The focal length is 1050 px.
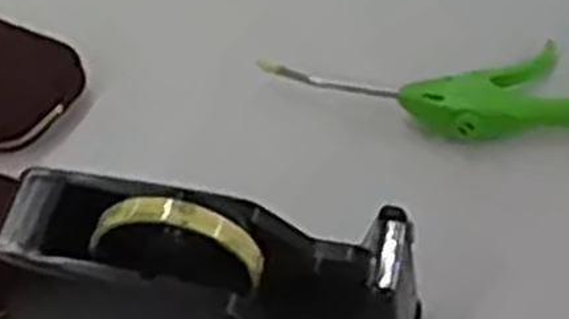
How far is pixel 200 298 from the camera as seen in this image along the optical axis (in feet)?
1.626

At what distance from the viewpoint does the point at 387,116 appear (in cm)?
63.7

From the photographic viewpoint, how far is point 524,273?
56.2cm

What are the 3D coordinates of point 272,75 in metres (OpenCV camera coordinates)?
(-0.007, -0.053, 0.671)

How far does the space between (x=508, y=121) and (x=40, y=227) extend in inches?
10.86

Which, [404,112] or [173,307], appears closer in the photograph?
[173,307]

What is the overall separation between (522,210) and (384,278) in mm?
105

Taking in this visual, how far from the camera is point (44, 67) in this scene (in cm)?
66.6

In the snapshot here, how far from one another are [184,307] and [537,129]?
0.829 ft

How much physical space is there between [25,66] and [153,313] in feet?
0.769

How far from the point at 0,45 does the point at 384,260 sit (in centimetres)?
31.8

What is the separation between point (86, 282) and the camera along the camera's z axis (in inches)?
19.66

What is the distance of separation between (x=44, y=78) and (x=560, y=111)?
316 millimetres

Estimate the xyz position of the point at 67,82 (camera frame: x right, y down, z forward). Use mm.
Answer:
(-131, -47, 656)

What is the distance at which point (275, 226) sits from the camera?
52.7cm

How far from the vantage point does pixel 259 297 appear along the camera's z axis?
506 millimetres

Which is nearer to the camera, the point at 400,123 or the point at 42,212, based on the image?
the point at 42,212

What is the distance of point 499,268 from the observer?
56.6 centimetres

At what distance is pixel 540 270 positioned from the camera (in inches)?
21.93

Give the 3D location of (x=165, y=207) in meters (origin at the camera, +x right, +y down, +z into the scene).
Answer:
(-0.054, 0.022, 0.484)

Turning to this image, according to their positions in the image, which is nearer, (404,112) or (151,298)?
(151,298)
